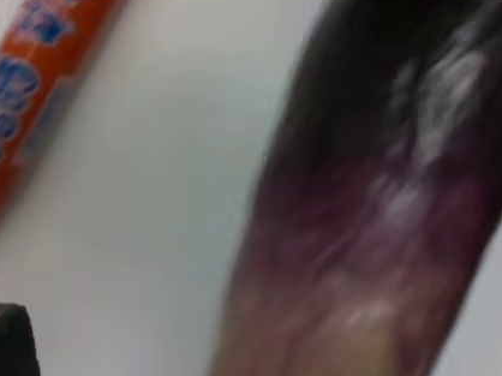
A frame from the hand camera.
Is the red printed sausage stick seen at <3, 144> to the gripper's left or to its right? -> left
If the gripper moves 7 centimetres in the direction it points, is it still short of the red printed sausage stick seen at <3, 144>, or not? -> yes
